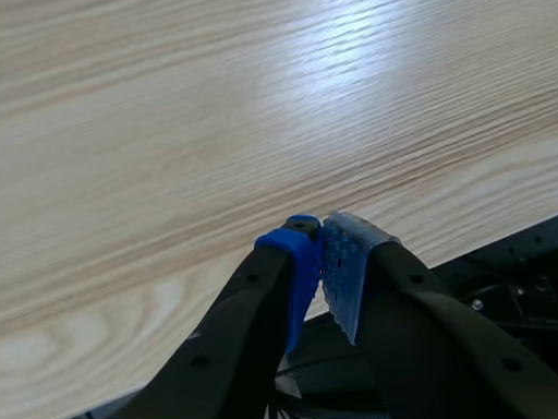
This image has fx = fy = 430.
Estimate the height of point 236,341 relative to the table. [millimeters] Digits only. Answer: 100
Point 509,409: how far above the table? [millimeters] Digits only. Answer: 117
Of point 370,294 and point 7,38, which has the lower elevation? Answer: point 7,38
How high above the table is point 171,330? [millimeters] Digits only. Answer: 0
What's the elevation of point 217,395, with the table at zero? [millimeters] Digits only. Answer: 110
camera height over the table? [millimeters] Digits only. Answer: 176
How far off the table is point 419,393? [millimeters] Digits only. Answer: 93
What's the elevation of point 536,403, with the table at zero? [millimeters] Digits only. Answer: 117
